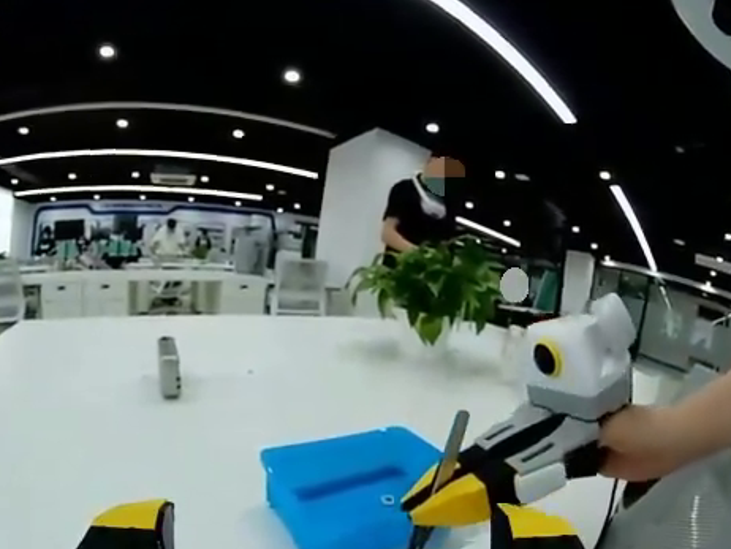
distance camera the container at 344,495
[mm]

around 268 millimetres

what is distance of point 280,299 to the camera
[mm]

around 2921 millimetres

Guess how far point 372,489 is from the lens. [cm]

around 28.4 centimetres

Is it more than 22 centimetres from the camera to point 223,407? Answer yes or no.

yes

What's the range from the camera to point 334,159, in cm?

around 401.7 centimetres

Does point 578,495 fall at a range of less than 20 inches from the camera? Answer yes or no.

yes

